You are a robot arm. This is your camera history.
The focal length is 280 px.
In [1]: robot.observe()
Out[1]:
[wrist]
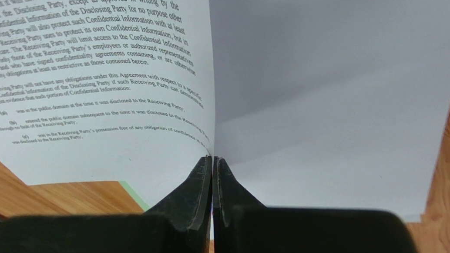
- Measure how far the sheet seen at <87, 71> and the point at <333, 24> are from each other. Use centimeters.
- roughly 12.6 cm
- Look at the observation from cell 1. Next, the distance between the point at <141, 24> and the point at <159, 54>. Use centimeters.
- roughly 1.7 cm
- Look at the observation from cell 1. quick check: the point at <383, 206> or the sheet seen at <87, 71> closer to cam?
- the sheet seen at <87, 71>
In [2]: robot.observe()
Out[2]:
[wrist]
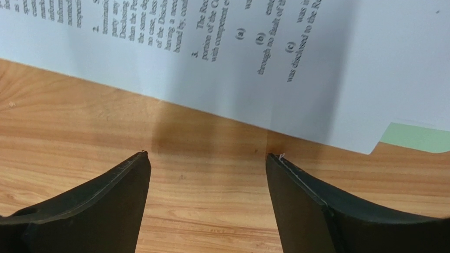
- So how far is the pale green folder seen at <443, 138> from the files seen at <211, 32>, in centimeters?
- roughly 11.8 cm
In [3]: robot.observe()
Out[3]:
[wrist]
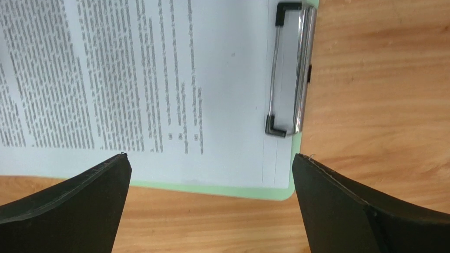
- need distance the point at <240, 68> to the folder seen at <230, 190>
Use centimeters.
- roughly 10.5 cm
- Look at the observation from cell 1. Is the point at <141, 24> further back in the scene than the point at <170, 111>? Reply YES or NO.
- NO
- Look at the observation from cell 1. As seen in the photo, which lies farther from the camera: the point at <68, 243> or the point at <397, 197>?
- the point at <397, 197>
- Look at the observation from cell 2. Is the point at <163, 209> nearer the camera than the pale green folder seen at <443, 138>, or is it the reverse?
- the pale green folder seen at <443, 138>
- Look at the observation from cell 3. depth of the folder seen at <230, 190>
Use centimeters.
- roughly 24.6 cm
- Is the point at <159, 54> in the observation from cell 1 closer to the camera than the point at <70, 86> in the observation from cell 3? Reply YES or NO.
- YES
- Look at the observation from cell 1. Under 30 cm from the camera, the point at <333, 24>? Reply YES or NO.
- YES
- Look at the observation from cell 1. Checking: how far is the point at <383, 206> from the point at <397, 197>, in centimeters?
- roughly 1.5 cm
